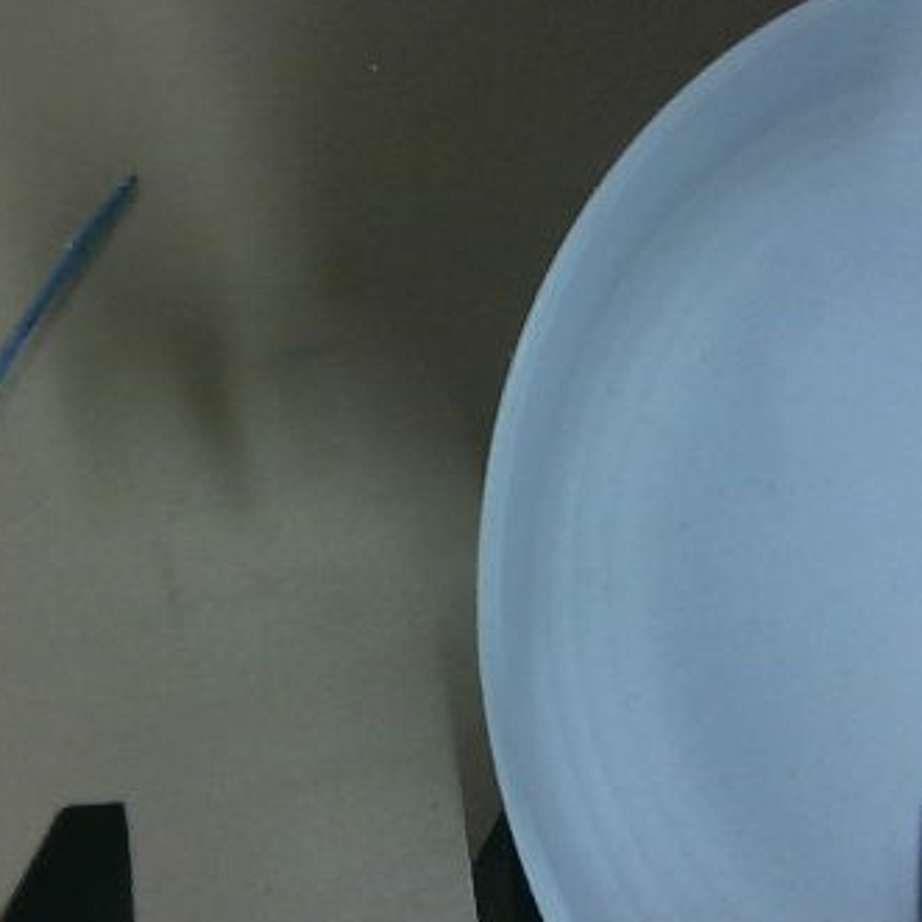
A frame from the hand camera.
The planar move that aligns the end effector with the plate near x=912, y=530 is 0.072 meters right and 0.024 meters up.
The plate near x=912, y=530 lies ahead of the gripper tips, along the gripper axis, by 0.059 meters.
